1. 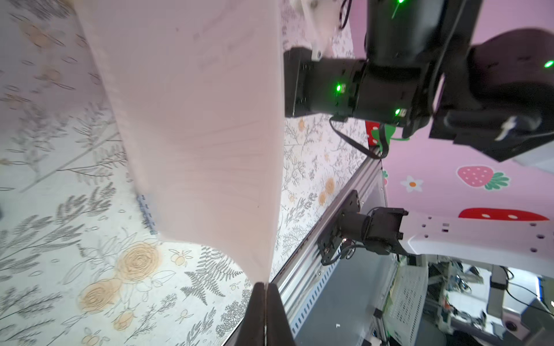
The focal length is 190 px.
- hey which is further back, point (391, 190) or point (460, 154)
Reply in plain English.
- Point (391, 190) is further.
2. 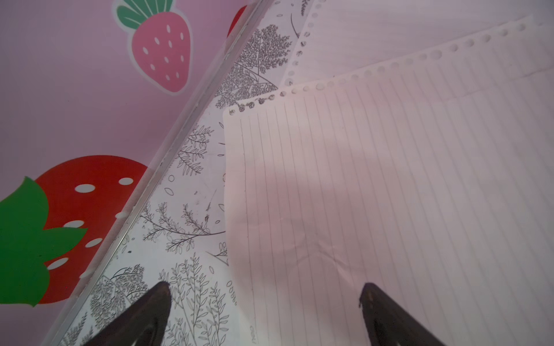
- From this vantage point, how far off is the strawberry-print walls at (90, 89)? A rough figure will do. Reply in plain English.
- 154 mm, roughly.
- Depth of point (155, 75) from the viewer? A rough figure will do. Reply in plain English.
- The camera is 184 mm from point (155, 75).
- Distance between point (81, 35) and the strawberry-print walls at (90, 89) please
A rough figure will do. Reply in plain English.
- Somewhere around 35 mm.
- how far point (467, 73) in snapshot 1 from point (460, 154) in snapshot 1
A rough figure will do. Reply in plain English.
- Estimated: 507 mm.
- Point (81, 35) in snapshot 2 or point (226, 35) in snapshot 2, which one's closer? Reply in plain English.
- Point (81, 35) in snapshot 2 is nearer.
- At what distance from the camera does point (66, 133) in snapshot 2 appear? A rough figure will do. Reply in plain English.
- 155 mm or so.
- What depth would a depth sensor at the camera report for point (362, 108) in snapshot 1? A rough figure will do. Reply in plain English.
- 192 mm.
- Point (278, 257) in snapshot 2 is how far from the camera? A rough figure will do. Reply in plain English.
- Depth: 134 mm.
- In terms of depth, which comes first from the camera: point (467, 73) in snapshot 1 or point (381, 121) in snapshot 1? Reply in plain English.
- Point (467, 73) in snapshot 1 is nearer.
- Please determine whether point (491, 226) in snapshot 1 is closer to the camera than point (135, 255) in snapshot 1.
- No
